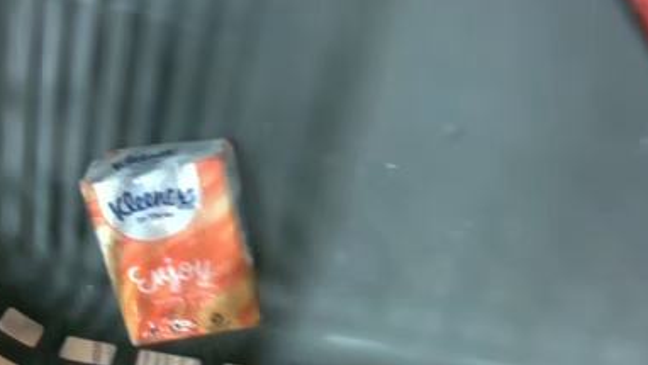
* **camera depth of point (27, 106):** 19.7 centimetres
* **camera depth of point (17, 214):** 21.1 centimetres
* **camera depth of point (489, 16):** 20.9 centimetres
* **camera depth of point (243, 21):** 19.8 centimetres
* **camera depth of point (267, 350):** 24.1 centimetres
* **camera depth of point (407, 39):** 20.8 centimetres
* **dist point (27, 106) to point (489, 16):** 17.3 centimetres
